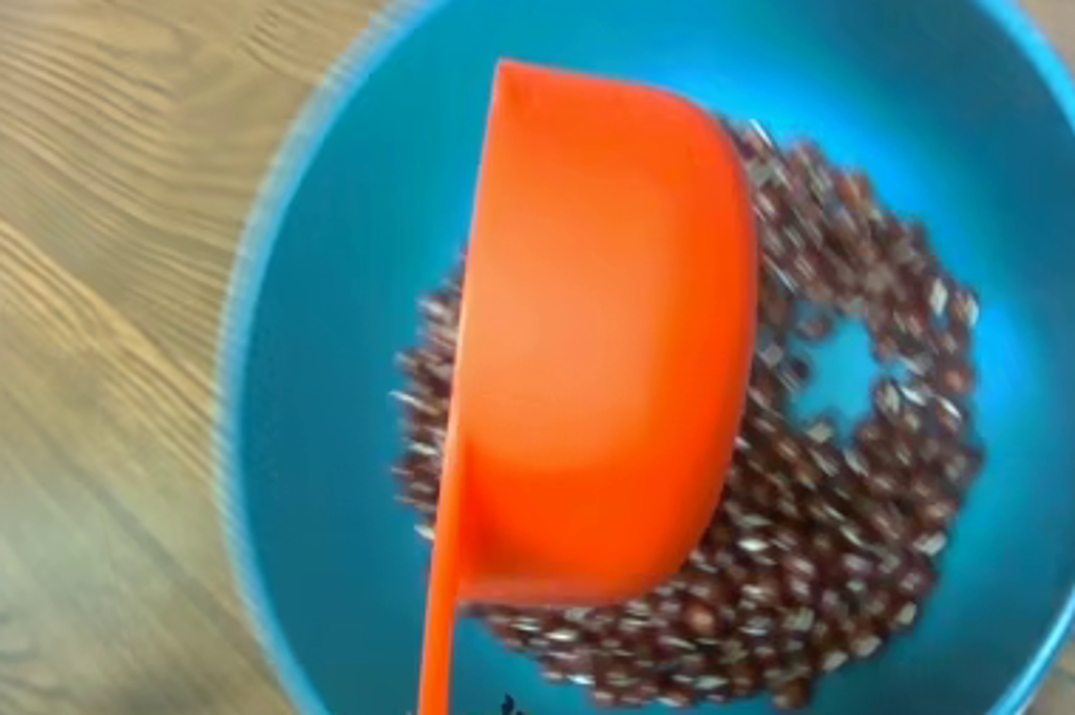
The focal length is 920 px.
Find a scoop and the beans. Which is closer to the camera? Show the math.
Scoop: pixel (602, 336), depth ~ 9.5 cm
Beans: pixel (858, 478), depth ~ 17.8 cm
Comparison: 9.5 < 17.8
Closer: scoop
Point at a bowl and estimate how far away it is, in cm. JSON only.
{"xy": [1028, 676], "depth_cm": 11.1}
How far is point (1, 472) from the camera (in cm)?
46.5
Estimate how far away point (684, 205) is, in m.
0.099
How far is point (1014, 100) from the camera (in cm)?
12.7
